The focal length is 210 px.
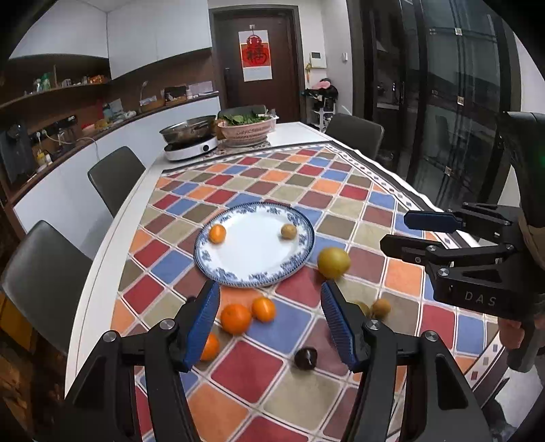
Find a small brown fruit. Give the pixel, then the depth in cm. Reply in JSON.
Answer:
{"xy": [289, 231], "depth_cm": 36.2}

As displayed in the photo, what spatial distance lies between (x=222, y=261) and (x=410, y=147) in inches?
66.78

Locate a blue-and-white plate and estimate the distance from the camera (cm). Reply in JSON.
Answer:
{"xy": [272, 278], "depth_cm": 30.2}

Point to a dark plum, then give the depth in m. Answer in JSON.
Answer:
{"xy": [305, 357], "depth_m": 0.199}

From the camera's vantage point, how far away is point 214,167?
2.273 feet

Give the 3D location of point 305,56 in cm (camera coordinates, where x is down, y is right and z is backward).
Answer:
(-194.8, 38.7, -170.7)

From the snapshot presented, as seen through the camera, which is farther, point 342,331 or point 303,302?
point 303,302

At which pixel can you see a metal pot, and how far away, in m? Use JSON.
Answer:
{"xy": [191, 135], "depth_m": 0.744}

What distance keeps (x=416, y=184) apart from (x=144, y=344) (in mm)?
1782

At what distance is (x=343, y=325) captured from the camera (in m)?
0.074

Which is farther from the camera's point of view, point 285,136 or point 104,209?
point 104,209

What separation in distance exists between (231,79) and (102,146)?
5.197ft

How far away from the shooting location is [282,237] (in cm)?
38.3

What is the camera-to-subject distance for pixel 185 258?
1.197 ft

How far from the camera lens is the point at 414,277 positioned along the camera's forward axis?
0.283 m

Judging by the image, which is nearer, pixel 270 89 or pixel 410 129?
pixel 410 129

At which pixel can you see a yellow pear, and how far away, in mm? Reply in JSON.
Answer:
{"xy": [334, 262], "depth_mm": 280}

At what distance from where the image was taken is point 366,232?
14.88 inches

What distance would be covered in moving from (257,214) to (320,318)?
255 millimetres

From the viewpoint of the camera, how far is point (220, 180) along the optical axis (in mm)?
605

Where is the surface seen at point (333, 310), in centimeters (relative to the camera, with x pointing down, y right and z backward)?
(3.6, 2.9, -8.7)

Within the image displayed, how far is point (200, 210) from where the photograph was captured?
487 millimetres
